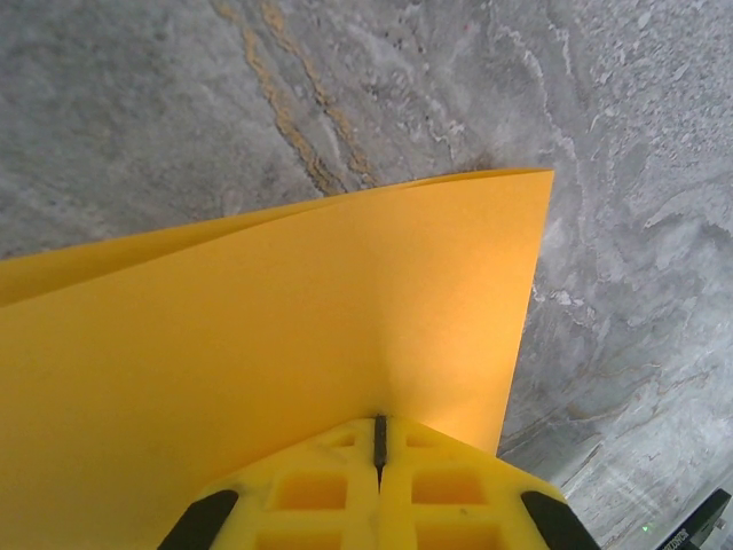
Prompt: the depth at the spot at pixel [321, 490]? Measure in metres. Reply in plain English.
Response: About 0.070m.

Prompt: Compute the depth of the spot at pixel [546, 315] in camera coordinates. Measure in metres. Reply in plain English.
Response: 0.114m.

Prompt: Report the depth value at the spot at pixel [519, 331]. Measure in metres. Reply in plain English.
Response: About 0.105m.

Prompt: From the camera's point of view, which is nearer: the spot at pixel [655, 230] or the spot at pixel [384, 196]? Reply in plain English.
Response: The spot at pixel [384, 196] is nearer.

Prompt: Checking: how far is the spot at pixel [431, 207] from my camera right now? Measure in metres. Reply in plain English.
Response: About 0.075m from the camera.

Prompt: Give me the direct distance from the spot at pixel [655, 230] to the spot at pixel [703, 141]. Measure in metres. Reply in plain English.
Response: About 0.027m apart.

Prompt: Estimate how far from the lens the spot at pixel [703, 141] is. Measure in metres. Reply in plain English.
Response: 0.123m.

